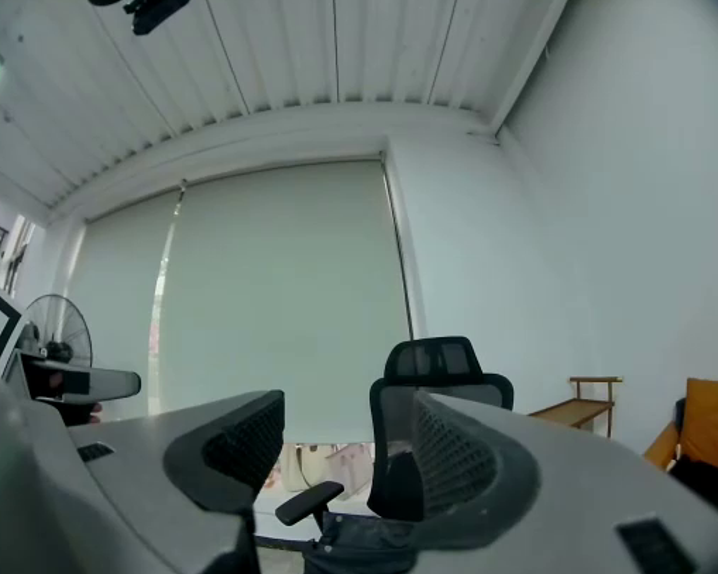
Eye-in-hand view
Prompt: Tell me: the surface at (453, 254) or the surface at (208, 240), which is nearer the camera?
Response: surface at (453, 254)

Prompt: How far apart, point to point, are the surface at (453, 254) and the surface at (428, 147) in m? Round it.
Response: 0.9

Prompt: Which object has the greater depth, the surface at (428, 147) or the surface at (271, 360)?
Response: surface at (428, 147)

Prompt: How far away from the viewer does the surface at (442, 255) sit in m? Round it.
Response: 1.2

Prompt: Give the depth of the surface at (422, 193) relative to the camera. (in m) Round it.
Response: 1.3

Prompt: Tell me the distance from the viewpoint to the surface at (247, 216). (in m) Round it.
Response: 1.4

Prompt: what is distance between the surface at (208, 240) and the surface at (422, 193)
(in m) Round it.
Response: 1.5

